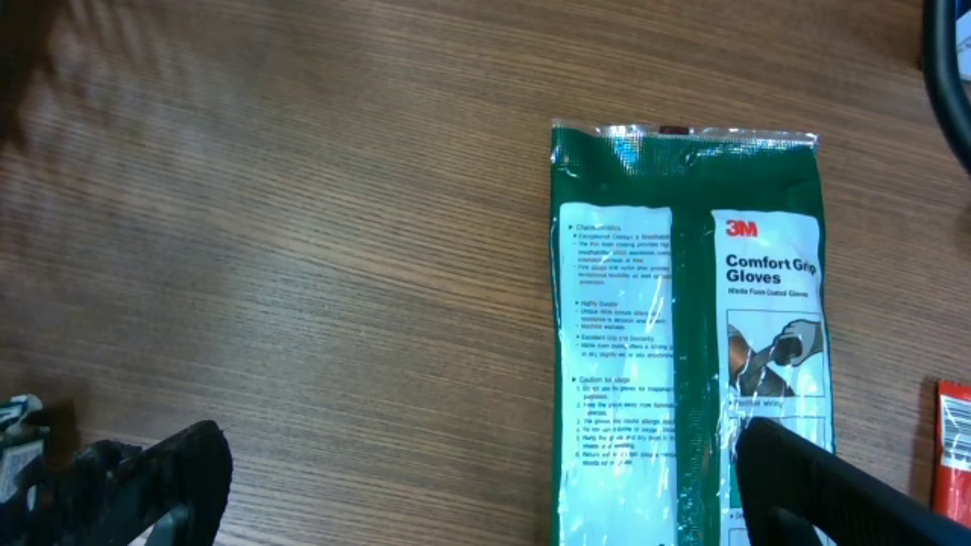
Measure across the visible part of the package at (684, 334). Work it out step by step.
Actual span ≈ 12.7 cm
Edges: (557, 334), (826, 334)
Apparent span = 826 - 557 = 269 px
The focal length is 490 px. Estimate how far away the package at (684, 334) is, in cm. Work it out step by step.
Distance from the camera = focal length × actual span / apparent span = 490 × 12.7 / 269 = 23.1 cm
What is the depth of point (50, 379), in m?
0.220
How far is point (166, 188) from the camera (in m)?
0.233
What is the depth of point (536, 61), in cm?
25.1
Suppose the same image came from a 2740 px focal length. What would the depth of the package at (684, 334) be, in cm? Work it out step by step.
Distance from the camera = focal length × actual span / apparent span = 2740 × 12.7 / 269 = 129.4 cm
